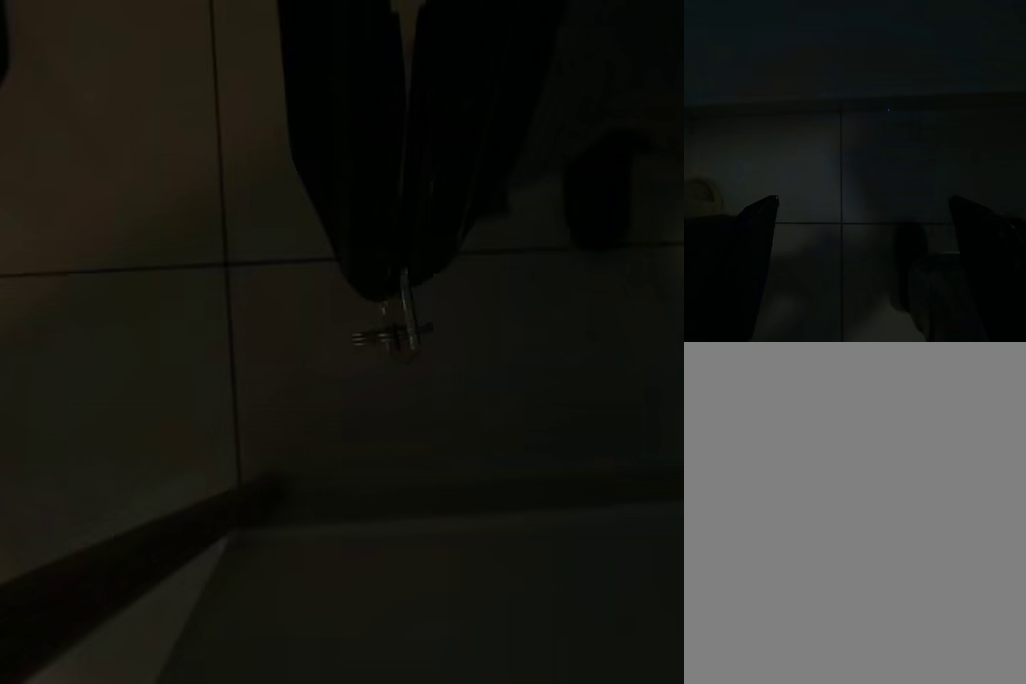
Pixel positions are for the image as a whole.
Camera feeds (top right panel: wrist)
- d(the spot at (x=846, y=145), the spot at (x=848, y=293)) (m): 0.329
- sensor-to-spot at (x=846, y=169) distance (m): 0.666
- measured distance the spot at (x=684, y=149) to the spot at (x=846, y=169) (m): 0.397
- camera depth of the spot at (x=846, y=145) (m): 0.675
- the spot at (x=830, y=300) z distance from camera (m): 0.632
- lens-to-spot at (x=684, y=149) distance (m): 0.689
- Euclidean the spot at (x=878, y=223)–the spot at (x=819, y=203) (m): 0.142
